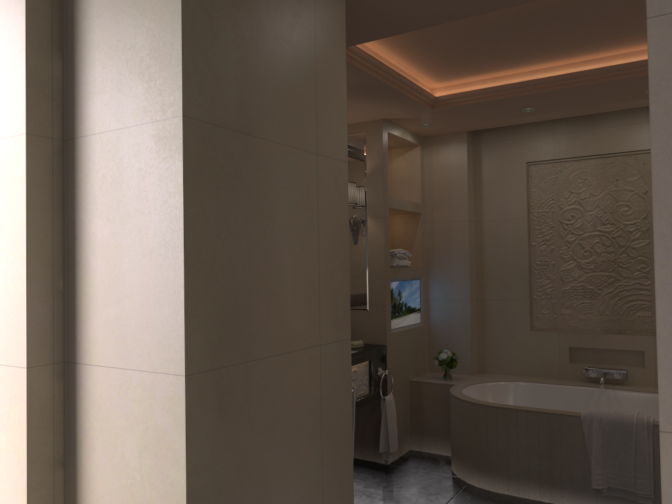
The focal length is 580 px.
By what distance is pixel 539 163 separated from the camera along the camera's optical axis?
4.55 meters

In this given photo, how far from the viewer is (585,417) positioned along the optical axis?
11.0 feet

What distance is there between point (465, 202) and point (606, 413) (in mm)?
1972

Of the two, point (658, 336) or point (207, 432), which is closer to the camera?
point (658, 336)

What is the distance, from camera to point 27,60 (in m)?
1.59

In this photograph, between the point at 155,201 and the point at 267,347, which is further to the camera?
the point at 267,347

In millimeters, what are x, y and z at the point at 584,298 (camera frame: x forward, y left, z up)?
(4378, -1869, -348)

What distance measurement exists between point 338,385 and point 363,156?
2587 millimetres

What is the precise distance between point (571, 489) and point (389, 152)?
2880mm

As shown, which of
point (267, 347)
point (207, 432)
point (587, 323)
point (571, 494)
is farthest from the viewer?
point (587, 323)

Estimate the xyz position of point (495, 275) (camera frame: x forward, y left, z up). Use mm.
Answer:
(4701, -1291, -188)

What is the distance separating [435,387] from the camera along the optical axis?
439 centimetres

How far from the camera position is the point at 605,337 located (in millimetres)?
4273

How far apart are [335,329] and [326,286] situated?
0.16 meters

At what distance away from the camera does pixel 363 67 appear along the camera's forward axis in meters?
3.19

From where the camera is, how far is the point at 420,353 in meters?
4.70

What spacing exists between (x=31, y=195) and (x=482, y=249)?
3.77 metres

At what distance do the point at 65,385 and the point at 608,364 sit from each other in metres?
3.86

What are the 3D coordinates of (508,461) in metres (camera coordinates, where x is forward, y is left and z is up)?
(3.58, -1.06, -1.29)

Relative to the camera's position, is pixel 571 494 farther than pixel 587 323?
No

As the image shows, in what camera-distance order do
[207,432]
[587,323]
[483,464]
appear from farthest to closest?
[587,323] → [483,464] → [207,432]

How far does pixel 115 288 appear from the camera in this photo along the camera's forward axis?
1.55m

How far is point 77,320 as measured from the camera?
1.63 m
